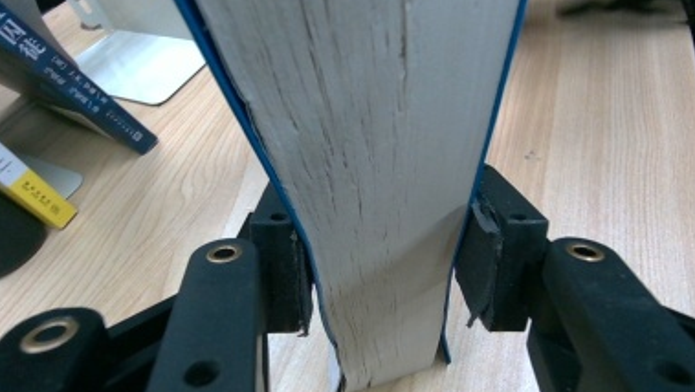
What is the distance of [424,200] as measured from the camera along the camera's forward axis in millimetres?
81

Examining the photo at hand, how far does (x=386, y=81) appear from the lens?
0.062 meters

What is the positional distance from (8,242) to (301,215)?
8.58 inches

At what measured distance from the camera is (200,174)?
0.819 ft

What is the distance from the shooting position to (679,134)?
0.720ft

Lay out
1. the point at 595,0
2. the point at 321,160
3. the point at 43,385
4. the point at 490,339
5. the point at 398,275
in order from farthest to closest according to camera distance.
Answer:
the point at 595,0 > the point at 490,339 > the point at 398,275 > the point at 321,160 > the point at 43,385

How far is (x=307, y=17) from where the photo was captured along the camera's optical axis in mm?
53

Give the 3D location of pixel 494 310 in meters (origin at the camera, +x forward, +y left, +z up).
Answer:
(0.085, -0.032, -0.025)

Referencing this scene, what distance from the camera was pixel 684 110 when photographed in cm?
23.0

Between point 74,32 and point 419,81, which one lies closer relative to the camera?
point 419,81

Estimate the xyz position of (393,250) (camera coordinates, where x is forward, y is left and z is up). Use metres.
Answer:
(0.090, -0.010, -0.012)

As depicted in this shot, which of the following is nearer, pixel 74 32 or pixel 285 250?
pixel 285 250

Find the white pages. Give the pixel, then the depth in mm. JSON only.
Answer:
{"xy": [378, 163], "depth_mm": 73}

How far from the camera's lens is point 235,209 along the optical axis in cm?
22.8

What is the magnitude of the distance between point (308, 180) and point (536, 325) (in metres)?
0.055

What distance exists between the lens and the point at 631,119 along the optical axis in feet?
0.757

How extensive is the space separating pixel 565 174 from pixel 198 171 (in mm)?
215

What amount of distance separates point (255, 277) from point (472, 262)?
0.164ft
